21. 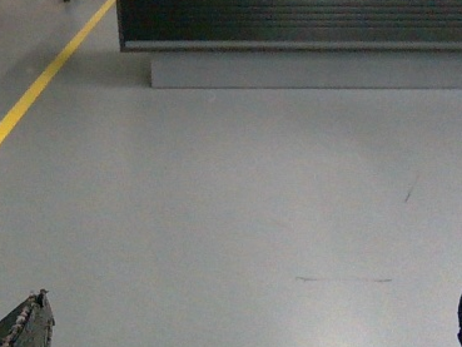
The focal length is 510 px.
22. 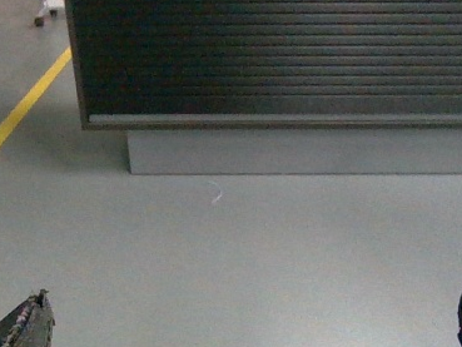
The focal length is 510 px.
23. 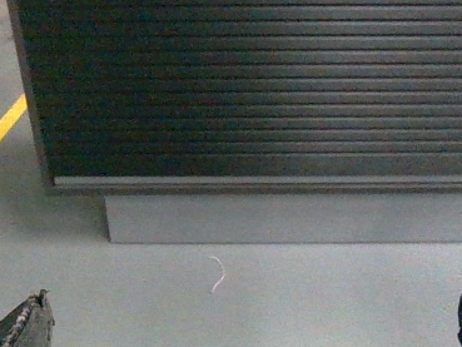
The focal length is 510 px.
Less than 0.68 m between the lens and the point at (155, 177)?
Nope.
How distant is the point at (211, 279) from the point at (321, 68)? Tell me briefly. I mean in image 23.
0.43 m
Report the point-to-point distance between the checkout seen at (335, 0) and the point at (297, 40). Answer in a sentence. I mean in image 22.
It's about 0.11 m.
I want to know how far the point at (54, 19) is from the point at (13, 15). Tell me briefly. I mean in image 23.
About 0.06 m.
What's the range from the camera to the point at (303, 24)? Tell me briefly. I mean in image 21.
Approximately 1.72 m.
